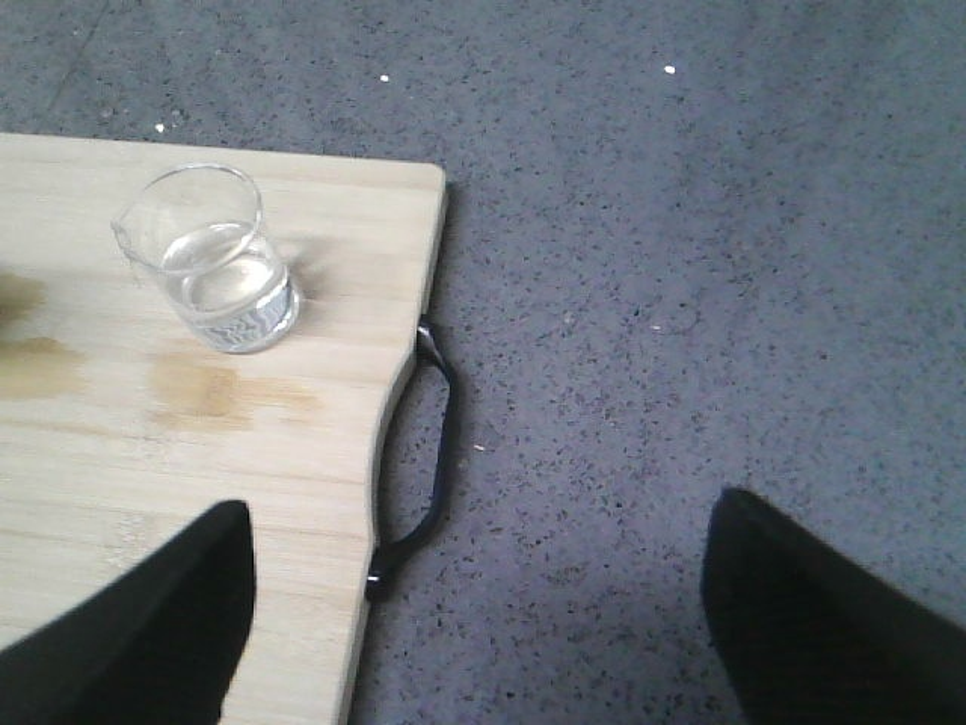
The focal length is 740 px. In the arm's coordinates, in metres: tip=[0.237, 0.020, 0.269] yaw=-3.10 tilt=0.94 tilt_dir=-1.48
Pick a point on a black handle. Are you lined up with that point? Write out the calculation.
Black handle: pixel (390, 555)
Where the gripper would land if lowered vertically: (526, 696)
Gap right in the image ≈ -0.044 m
Gap up in the image ≈ 0.044 m
Image right, in the arm's axes = (cos(yaw), sin(yaw)) = (cos(-3.10), sin(-3.10)) = (-0.999, -0.042)
Image up, in the arm's axes = (-sin(yaw), cos(yaw)) = (0.042, -0.999)
Move = gap right × image right + gap up × image up = -0.044 × (-0.999, -0.042) + 0.044 × (0.042, -0.999) = (0.046, -0.042) m
New position = tip + move = (0.237, 0.020) + (0.046, -0.042) = (0.283, -0.022) m
Distance to move = √(0.046² + (-0.042)²) = 0.062 m
Lined up (within 0.02 m)? 0.062 ≥ 0.02, so no
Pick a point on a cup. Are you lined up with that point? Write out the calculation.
Cup: pixel (169, 242)
Where the gripper would land if lowered vertically: (526, 696)
Gap right in the image ≈ -0.117 m
Gap up in the image ≈ 0.143 m
Image right, in the arm's axes = (cos(yaw), sin(yaw)) = (cos(-3.10), sin(-3.10)) = (-0.999, -0.042)
Image up, in the arm's axes = (-sin(yaw), cos(yaw)) = (0.042, -0.999)
Move = gap right × image right + gap up × image up = -0.117 × (-0.999, -0.042) + 0.143 × (0.042, -0.999) = (0.123, -0.138) m
New position = tip + move = (0.237, 0.020) + (0.123, -0.138) = (0.360, -0.118) m
Distance to move = √(0.123² + (-0.138)²) = 0.185 m
Lined up (within 0.02 m)? 0.185 ≥ 0.02, so no
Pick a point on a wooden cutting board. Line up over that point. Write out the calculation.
Wooden cutting board: pixel (132, 426)
Where the gripper would land if lowered vertically: (526, 696)
Gap right in the image ≈ -0.144 m
Gap up in the image ≈ 0.096 m
Image right, in the arm's axes = (cos(yaw), sin(yaw)) = (cos(-3.10), sin(-3.10)) = (-0.999, -0.042)
Image up, in the arm's axes = (-sin(yaw), cos(yaw)) = (0.042, -0.999)
Move = gap right × image right + gap up × image up = -0.144 × (-0.999, -0.042) + 0.096 × (0.042, -0.999) = (0.148, -0.090) m
New position = tip + move = (0.237, 0.020) + (0.148, -0.090) = (0.385, -0.070) m
Distance to move = √(0.148² + (-0.090)²) = 0.173 m
Lined up before the move (within 0.02 m)? 0.173 ≥ 0.02, so no
